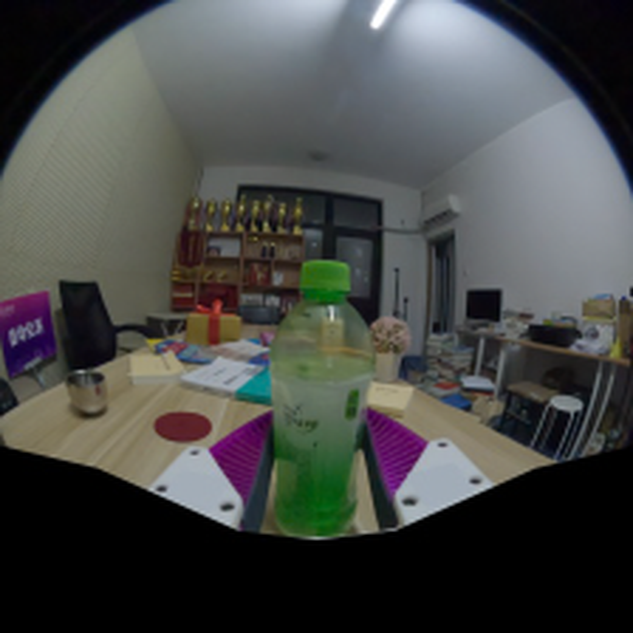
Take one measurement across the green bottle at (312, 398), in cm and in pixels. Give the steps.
Real size ≈ 4.3 cm
Edge pixels: (272, 398), (365, 398)
Apparent size = 365 - 272 = 93 px
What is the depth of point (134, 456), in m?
0.191
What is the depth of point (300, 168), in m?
3.357
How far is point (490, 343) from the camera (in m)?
2.289
